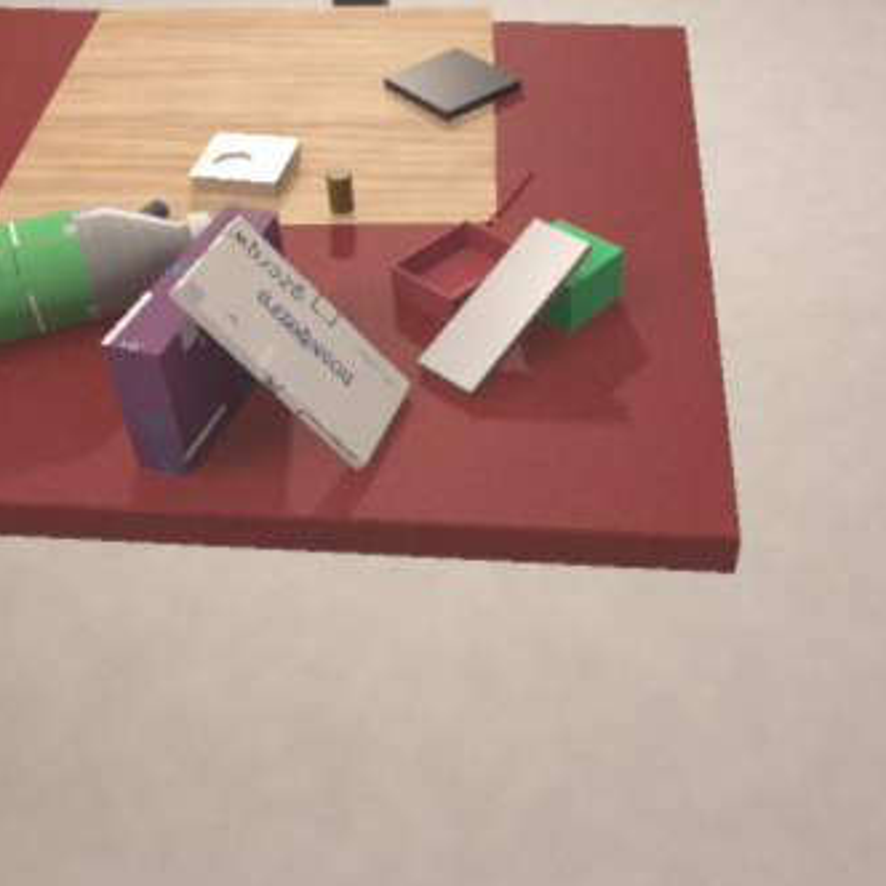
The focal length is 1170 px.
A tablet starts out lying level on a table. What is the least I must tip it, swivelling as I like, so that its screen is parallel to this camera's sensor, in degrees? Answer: 46°
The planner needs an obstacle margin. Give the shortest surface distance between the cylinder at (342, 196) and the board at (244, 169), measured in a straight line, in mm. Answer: 40 millimeters
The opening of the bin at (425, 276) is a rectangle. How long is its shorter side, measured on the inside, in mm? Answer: 51 millimeters
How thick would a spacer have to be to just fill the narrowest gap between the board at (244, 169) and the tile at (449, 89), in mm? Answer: 116 millimeters
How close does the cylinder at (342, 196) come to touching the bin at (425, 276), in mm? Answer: 89 millimeters
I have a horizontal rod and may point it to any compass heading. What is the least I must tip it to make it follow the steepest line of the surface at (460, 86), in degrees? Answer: 1°
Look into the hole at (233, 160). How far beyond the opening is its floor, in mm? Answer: 4 millimeters
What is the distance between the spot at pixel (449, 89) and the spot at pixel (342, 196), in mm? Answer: 183 millimeters
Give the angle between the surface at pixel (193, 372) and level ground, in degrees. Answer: 90°
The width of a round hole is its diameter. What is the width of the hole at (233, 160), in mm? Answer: 30 millimeters
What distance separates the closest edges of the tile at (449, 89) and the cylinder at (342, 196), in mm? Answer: 134 millimeters
